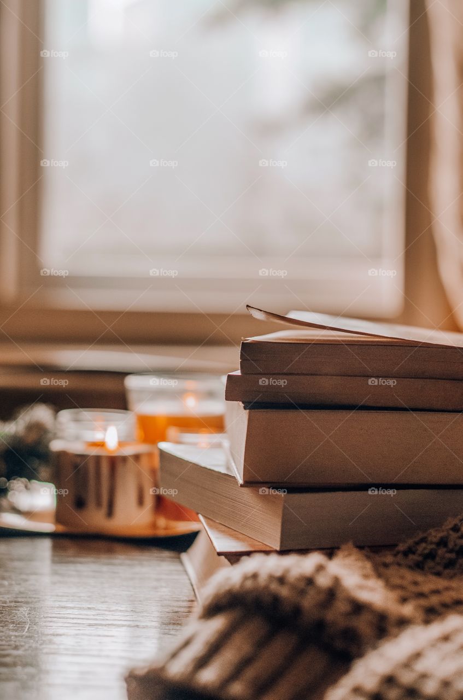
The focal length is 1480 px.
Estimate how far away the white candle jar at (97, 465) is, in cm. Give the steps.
Opposite edges: (104, 410), (104, 535)
True span ≈ 7.0 cm
Apparent span = 535 - 410 = 125 px
Distance from the camera = focal length * true span / apparent span = 1480 * 7.0 / 125 = 82.9 cm
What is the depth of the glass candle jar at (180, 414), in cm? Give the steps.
Opposite edges: (128, 409), (224, 409)
True span ≈ 6.0 cm
Apparent span = 224 - 128 = 96 px
Distance from the camera = focal length * true span / apparent span = 1480 * 6.0 / 96 = 92.5 cm
